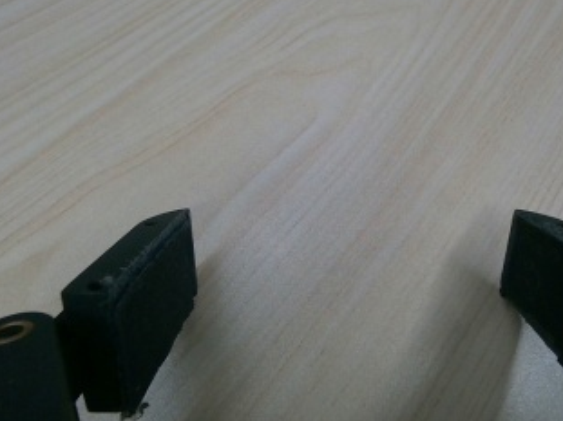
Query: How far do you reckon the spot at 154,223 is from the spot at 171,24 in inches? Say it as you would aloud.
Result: Four inches.
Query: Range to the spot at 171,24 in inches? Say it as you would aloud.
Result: Six inches.
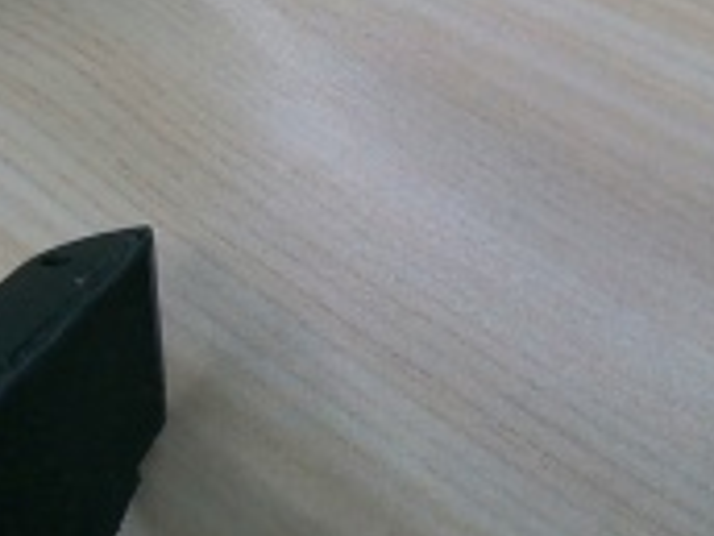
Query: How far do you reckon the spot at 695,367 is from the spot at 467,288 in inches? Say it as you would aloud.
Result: One inch.
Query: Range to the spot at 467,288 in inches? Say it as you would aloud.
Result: Four inches.
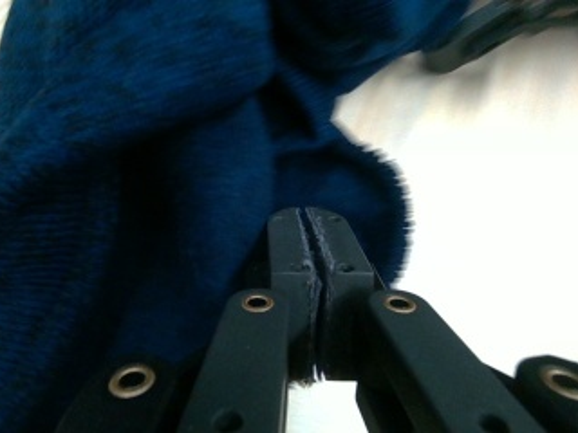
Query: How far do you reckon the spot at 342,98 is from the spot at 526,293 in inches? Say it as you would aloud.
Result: Five inches.
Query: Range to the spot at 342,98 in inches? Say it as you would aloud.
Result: Seven inches.
